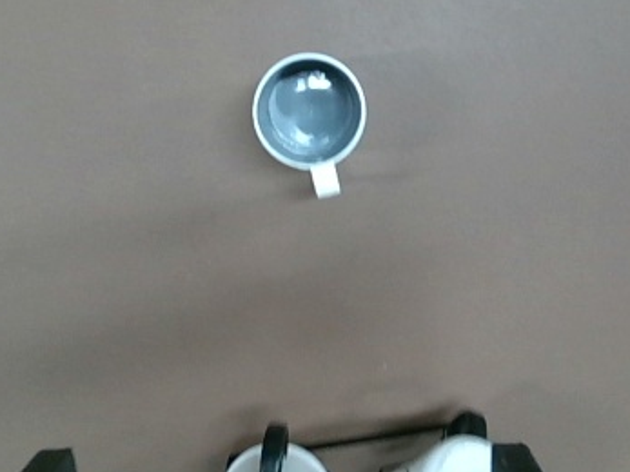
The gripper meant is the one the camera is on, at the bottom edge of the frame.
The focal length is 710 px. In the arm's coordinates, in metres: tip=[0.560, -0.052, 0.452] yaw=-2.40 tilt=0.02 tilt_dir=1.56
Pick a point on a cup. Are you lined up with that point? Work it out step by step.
Cup: at (309, 98)
Where the gripper would land: (322, 200)
Offset right in the picture: about -0.009 m
Offset up in the picture: about 0.088 m
Picture right, in the arm's axes = (cos(yaw), sin(yaw)) = (cos(-2.40), sin(-2.40)) = (-0.737, -0.675)
Picture up, in the arm's axes = (-sin(yaw), cos(yaw)) = (0.675, -0.737)
Move = offset right * picture right + offset up * picture up = -0.009 * (-0.737, -0.675) + 0.088 * (0.675, -0.737) = (0.066, -0.059) m
Target = tip + move = (0.560, -0.052) + (0.066, -0.059) = (0.626, -0.111) m
Distance to move = sqrt(0.066^2 + (-0.059)^2) = 0.089 m
Lined up (within 0.02 m)? 0.089 >= 0.02, so no
